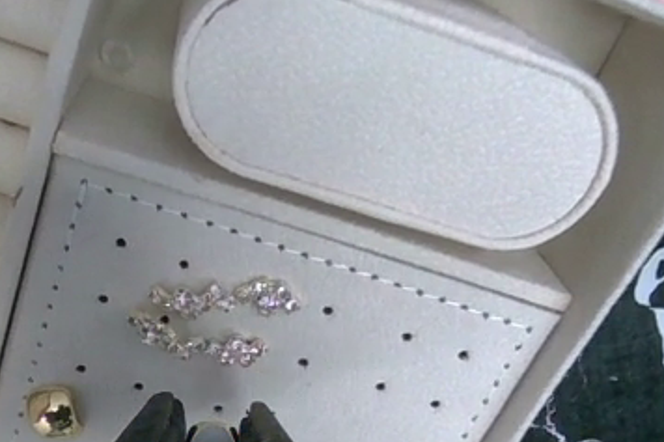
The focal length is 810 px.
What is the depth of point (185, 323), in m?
0.152
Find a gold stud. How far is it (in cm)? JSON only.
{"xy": [53, 407], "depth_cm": 16.1}
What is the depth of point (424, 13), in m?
0.115
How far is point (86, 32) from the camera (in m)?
0.128
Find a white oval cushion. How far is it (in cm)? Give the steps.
Location: (366, 94)
Edges: (181, 31), (610, 167)
Size in pixels = √((610 − 181)² + (167 − 31)²) = 450 px
Real size ≈ 7.0 cm
Distance from the camera = focal length × real size ÷ size in pixels = 810 × 7.0 ÷ 450 = 12.6 cm
